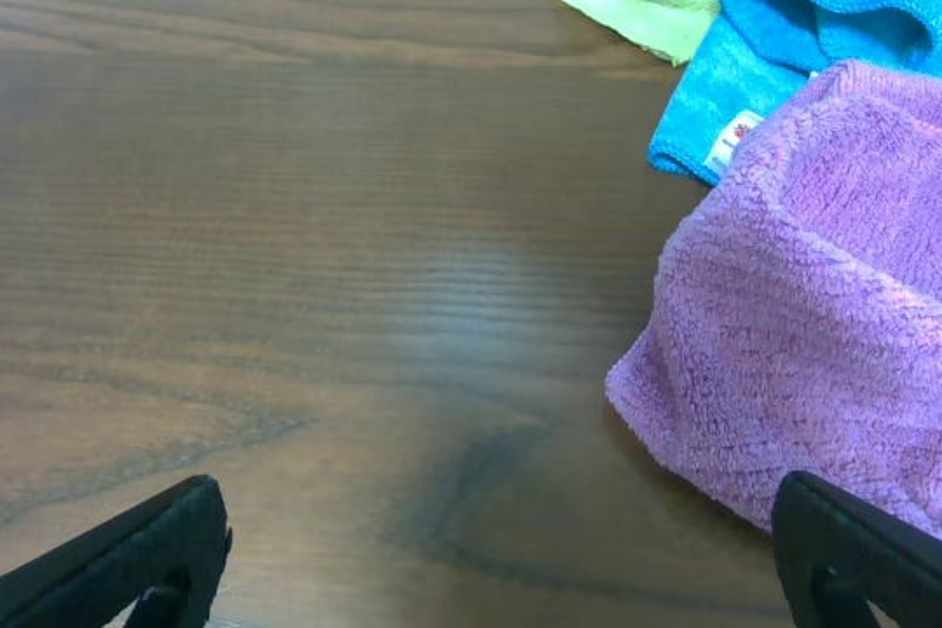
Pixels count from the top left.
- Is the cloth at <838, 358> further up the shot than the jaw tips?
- Yes.
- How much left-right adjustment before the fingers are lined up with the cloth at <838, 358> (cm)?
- 10.5 cm to the right to line up with the cloth at <838, 358>.
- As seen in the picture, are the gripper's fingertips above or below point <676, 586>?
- The gripper's fingertips appear above point <676, 586> in the picture.
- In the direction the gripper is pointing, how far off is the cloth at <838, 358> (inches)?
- Approximately 3.1 in.
